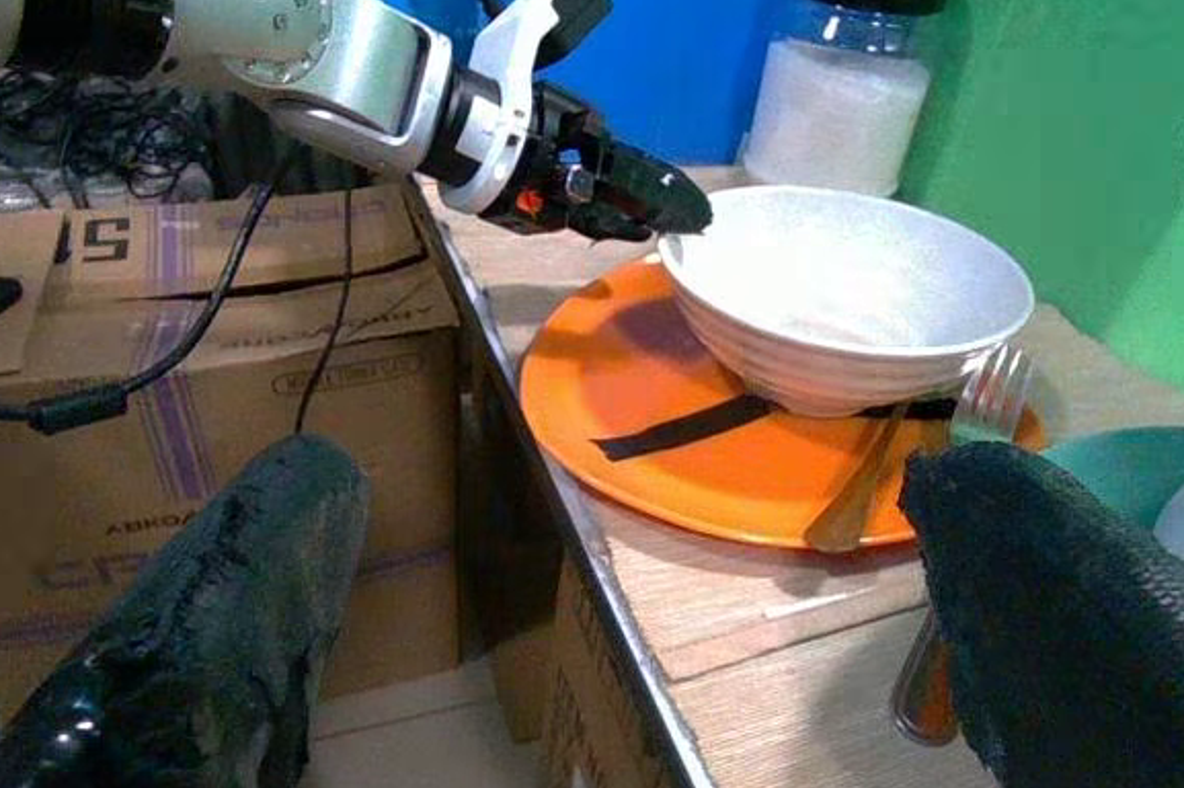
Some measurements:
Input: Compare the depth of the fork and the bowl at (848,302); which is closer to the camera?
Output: The fork is closer to the camera.
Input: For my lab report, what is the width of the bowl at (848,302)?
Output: The bowl at (848,302): about 5.6 inches.
